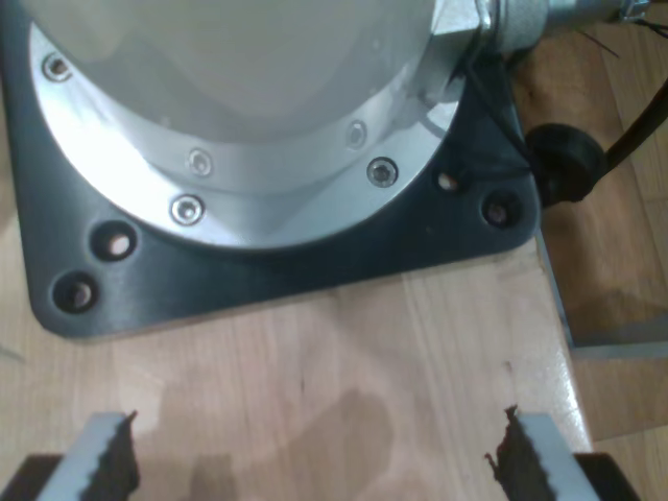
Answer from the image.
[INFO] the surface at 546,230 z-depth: 93 cm
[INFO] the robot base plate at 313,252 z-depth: 18 cm
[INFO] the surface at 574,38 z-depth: 100 cm
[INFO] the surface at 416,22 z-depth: 12 cm
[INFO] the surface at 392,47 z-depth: 12 cm
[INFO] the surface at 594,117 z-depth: 99 cm
